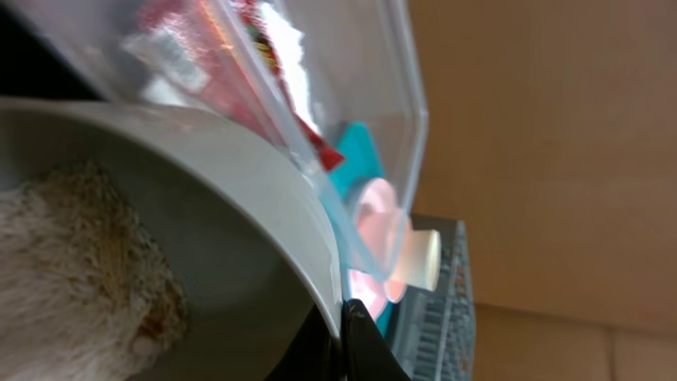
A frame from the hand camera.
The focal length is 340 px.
Query: Pick the farther one: the spot at pixel x=463, y=106 or the spot at pixel x=619, y=254. Return JSON.
Result: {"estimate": "spot at pixel x=619, y=254"}
Query: Pick the farther one: the spot at pixel x=84, y=75 or the spot at pixel x=414, y=102. Return JSON.
Result: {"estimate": "spot at pixel x=414, y=102"}
Query: Pick the farther one: the spot at pixel x=73, y=42 or the spot at pixel x=600, y=273. Return JSON.
Result: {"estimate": "spot at pixel x=600, y=273"}
Query: The spot at pixel x=52, y=33 — depth (millimeters)? No need to be exact. Return JSON.
Result: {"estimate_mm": 146}
Query: What's the distance between the spot at pixel x=600, y=273 and the spot at pixel x=463, y=106 (millimeters)? No need to be exact. Return JSON.
Result: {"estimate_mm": 559}
